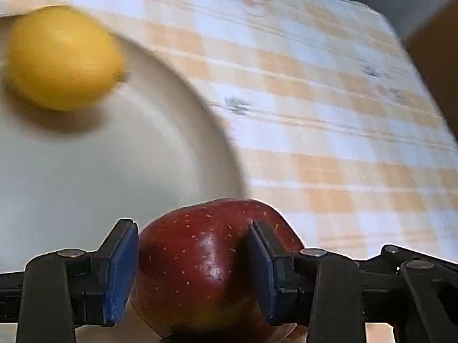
Suppose two grippers wait at opposite side edges of the image. Which one, left or right, has the shorter reach to the yellow lemon? Answer: left
First claim: the red apple is not nearer the camera than the yellow lemon. Second claim: the yellow lemon is not nearer the camera than the red apple. Which is mistaken, the first claim or the second claim? Answer: the first claim
If a vertical line is drawn on the image halfway between the red apple and the yellow lemon, is the red apple to its left or right? Answer: right
Scrolling through this picture from its lower end, which of the yellow lemon or the red apple do you come across first? Answer: the red apple
Using a depth slice that isolates whichever of the red apple and the yellow lemon is nearer, would the slice contain the yellow lemon? Answer: no
